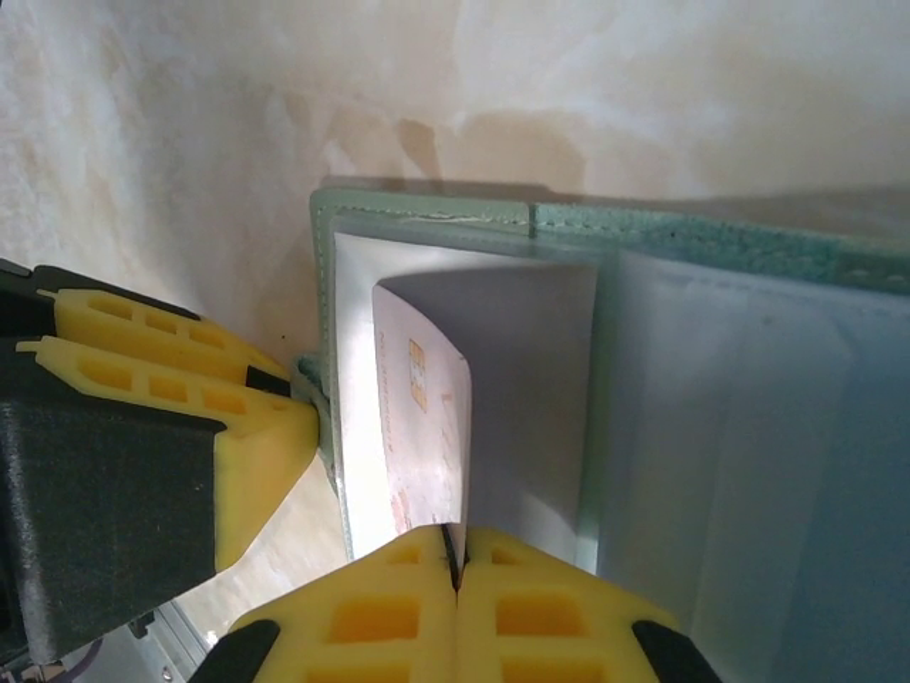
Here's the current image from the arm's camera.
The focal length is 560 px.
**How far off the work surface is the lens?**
80 millimeters.

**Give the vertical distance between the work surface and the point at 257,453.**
26 millimeters.

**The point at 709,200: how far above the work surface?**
0 millimeters.

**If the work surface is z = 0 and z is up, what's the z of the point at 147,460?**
47 millimeters.

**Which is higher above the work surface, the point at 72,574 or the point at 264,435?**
The point at 72,574.

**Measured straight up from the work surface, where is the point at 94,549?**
57 millimeters.

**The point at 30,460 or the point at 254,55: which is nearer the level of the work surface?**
The point at 254,55.

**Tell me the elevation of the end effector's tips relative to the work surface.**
20 millimeters.

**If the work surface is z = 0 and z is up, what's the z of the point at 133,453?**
49 millimeters.

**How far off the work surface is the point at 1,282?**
52 millimeters.

